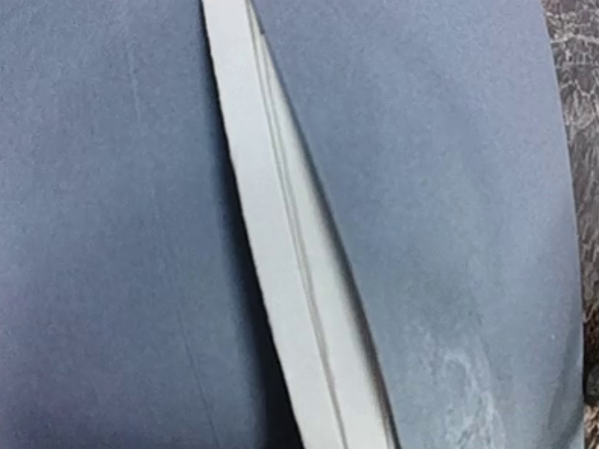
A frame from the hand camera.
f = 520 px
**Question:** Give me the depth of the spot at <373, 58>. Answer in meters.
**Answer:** 0.09 m

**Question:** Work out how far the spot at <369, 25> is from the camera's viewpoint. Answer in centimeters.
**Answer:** 9 cm

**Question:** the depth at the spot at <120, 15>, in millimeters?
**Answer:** 69 mm

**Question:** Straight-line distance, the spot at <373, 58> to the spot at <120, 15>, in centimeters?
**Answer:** 5 cm

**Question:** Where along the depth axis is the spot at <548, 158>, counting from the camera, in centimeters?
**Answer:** 12 cm

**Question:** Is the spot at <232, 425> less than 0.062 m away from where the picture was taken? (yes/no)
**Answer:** no

